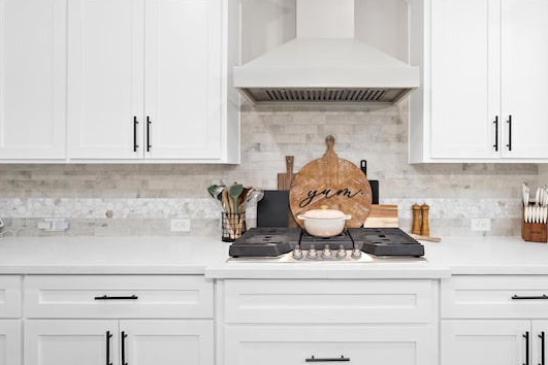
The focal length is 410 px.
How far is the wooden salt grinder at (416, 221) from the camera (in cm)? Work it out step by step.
Edge pixels: (416, 203), (416, 235)
Physical size ≈ 18.7 cm
Apparent size = 235 - 203 = 32 px
Depth = focal length · physical size / apparent size = 410 · 18.7 / 32 = 239.6 cm
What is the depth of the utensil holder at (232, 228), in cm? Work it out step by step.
Edge pixels: (232, 212), (232, 242)
Physical size ≈ 16.2 cm
Apparent size = 242 - 212 = 30 px
Depth = focal length · physical size / apparent size = 410 · 16.2 / 30 = 221.4 cm
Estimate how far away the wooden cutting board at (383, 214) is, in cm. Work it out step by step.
Edge pixels: (364, 223), (398, 222)
Physical size ≈ 20.4 cm
Apparent size = √((398 - 364)² + (223 - 222)²) = 34 px
Depth = focal length · physical size / apparent size = 410 · 20.4 / 34 = 246.0 cm
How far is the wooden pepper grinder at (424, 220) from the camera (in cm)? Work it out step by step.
Edge pixels: (424, 203), (425, 236)
Physical size ≈ 19.6 cm
Apparent size = √((425 - 424)² + (236 - 203)²) = 33 px
Depth = focal length · physical size / apparent size = 410 · 19.6 / 33 = 243.5 cm
